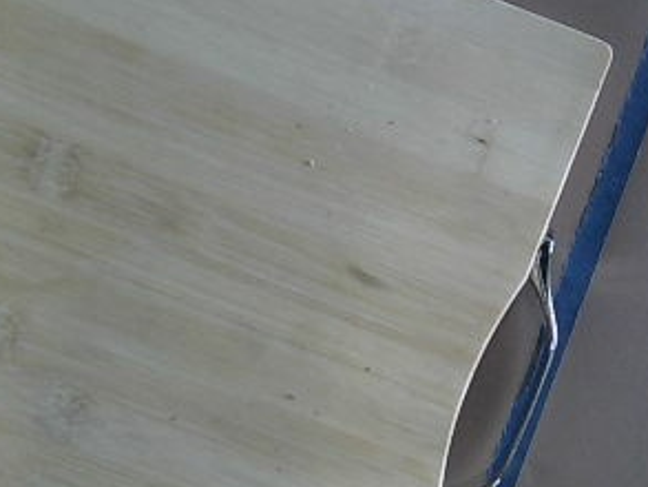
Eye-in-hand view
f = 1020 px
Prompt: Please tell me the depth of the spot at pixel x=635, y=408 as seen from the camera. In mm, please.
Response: It's 341 mm away.

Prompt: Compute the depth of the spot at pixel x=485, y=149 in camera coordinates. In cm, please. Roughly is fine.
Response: The camera is 33 cm from the spot at pixel x=485, y=149.

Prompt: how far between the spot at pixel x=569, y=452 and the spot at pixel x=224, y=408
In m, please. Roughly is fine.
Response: Close to 0.12 m.

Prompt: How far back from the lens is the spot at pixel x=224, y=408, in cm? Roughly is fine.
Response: Estimated at 35 cm.

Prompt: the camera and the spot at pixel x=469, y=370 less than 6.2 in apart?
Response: no

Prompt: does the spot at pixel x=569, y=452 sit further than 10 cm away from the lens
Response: yes

